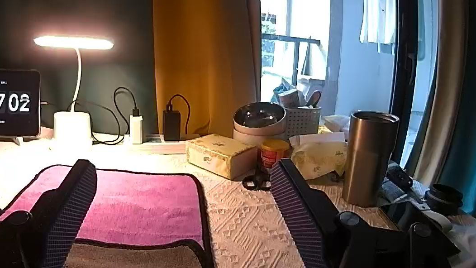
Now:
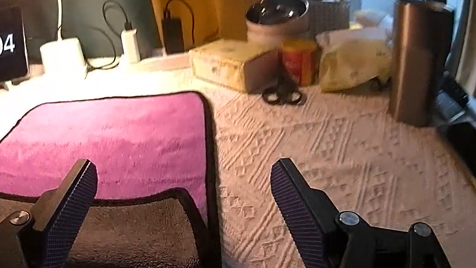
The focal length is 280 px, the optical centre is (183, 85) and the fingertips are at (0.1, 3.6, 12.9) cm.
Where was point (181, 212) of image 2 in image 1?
[190, 253]
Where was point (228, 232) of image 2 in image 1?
out of view
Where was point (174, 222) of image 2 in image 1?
[185, 260]
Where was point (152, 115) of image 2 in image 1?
[156, 189]
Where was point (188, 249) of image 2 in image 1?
out of view
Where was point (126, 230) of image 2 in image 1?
[150, 265]
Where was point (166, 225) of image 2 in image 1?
[179, 262]
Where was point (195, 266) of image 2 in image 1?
out of view
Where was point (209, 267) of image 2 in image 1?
out of view
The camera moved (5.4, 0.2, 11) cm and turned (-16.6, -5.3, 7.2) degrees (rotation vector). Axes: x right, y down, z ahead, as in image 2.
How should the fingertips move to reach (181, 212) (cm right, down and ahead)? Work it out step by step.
Same point in image 1: (190, 253)
Lens distortion: too large to triangulate
Estimated depth ≈ 19.9 cm
Right of the camera ≈ -0.2 cm
Down from the camera ≈ 9.7 cm
Offset = (right, down, depth) - fingertips = (-0.2, 9.7, 19.9) - (0.1, 3.6, 12.9) = (-0.3, 6.1, 7.0) cm
Is that point where the fingertips would close? no
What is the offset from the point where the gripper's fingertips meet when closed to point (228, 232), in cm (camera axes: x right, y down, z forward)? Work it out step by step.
Same point in image 1: out of view, so can't triangulate
Estimated depth ≈ 20.0 cm
Right of the camera ≈ 3.6 cm
Down from the camera ≈ 11.8 cm
Offset = (right, down, depth) - fingertips = (3.6, 11.8, 20.0) - (0.1, 3.6, 12.9) = (3.5, 8.2, 7.1) cm
Is that point where the fingertips would close? no
